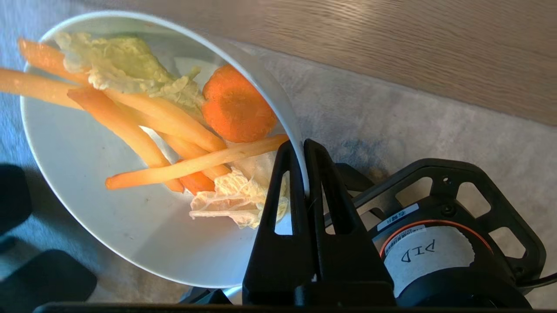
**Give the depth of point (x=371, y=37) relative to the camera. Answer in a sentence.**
In this image, the depth of point (x=371, y=37) is roughly 66.4 centimeters.

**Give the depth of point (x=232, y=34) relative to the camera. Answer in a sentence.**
In this image, the depth of point (x=232, y=34) is roughly 70.3 centimeters.

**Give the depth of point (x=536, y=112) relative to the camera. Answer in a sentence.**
In this image, the depth of point (x=536, y=112) is roughly 67.4 centimeters.

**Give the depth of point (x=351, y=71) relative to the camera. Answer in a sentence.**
In this image, the depth of point (x=351, y=71) is roughly 69.9 centimeters.

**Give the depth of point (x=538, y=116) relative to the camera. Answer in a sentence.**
In this image, the depth of point (x=538, y=116) is roughly 67.7 centimeters.

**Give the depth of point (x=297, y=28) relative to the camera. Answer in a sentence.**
In this image, the depth of point (x=297, y=28) is roughly 68.0 centimeters.

